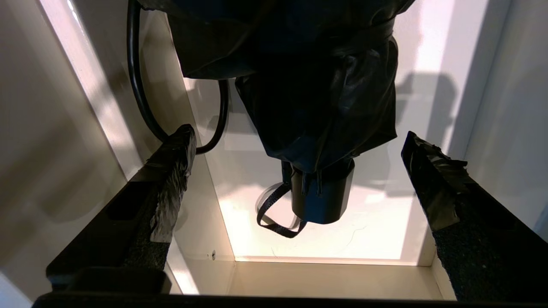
camera to the spot at column 355, row 221 distance pls
(in centimetres) -> 22.4 centimetres
Say the depth of the drawer floor near column 385, row 230. (in centimetres) -> 22.7 centimetres
I'm wondering how far the drawer floor near column 385, row 230 is from the umbrella near column 317, row 85. (in centimetres) -> 16.5 centimetres
Estimate how far from the lens the umbrella near column 317, row 85 is. (in centimetres) -> 11.0 centimetres
